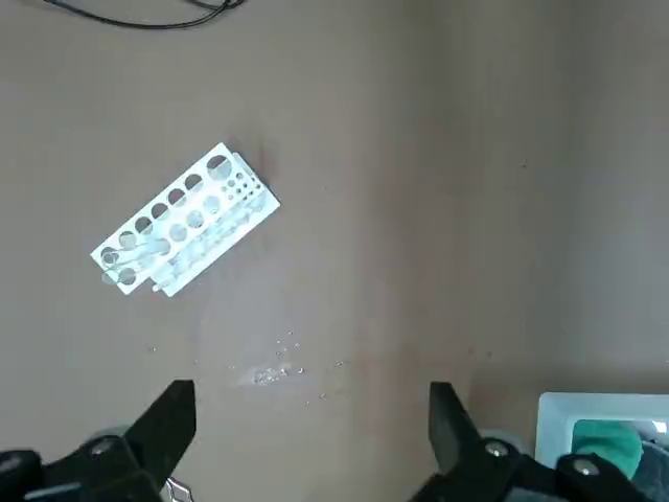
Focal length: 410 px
<question>Report the depth value at the tube rack at [185, 233].
A. 510 millimeters
B. 335 millimeters</question>
<answer>A. 510 millimeters</answer>
<question>Determine whether the surface at [248, 88] is positioned at a distance of less than 300 millimeters from the camera.
A. No
B. Yes</question>
<answer>A. No</answer>
<question>Where along the depth axis is the surface at [467, 189], counting from the camera?
A. 87 millimeters
B. 166 millimeters
C. 603 millimeters
D. 316 millimeters</question>
<answer>C. 603 millimeters</answer>
<question>Between the surface at [498, 366] and the surface at [570, 426], which is further from where the shot was taken?
A. the surface at [570, 426]
B. the surface at [498, 366]</question>
<answer>B. the surface at [498, 366]</answer>
